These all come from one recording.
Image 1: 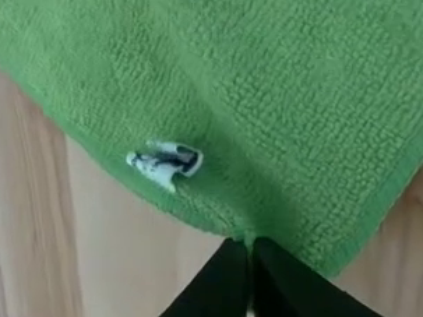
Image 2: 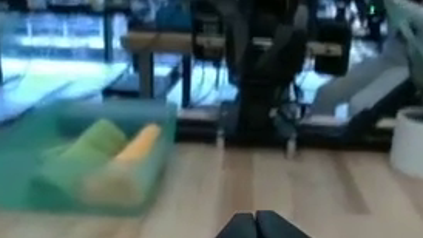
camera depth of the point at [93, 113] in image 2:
72.3 cm
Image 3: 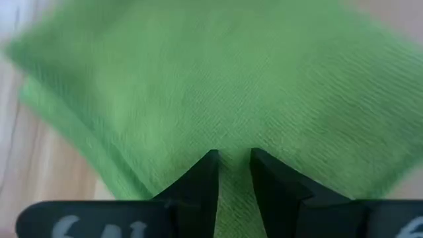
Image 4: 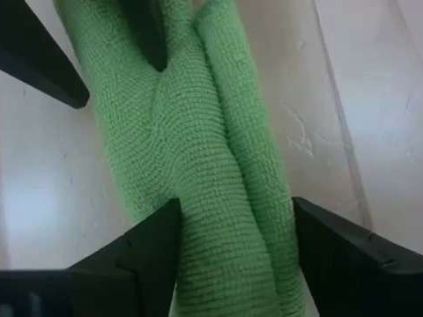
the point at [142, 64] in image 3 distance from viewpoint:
12.5 cm
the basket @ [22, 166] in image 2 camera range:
51.1 cm
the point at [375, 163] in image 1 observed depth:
11.2 cm
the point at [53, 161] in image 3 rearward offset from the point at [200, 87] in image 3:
3.0 cm
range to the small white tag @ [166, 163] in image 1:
12.9 cm
